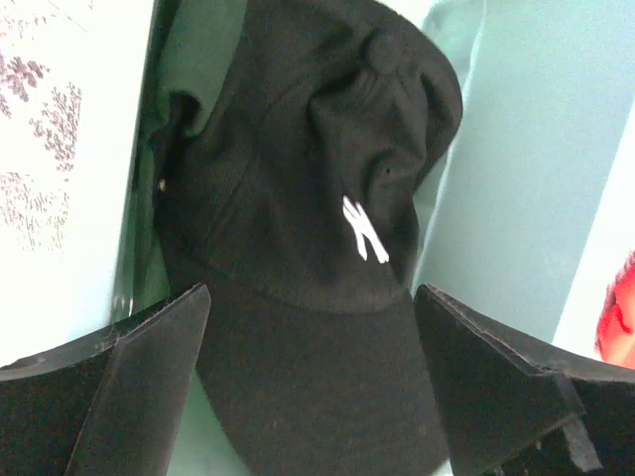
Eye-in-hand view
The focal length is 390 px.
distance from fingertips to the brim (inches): 1.9
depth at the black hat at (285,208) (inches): 6.4
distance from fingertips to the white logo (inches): 1.9
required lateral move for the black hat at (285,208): left
